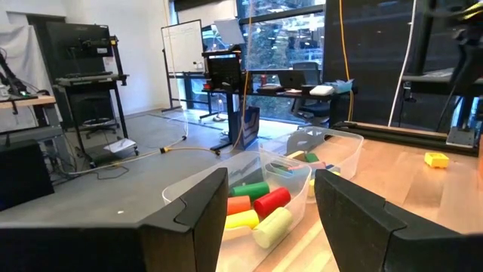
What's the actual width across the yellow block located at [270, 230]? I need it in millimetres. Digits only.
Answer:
32
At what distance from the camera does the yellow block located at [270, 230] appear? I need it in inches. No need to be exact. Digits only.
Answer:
13
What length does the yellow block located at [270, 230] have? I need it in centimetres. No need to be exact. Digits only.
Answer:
6
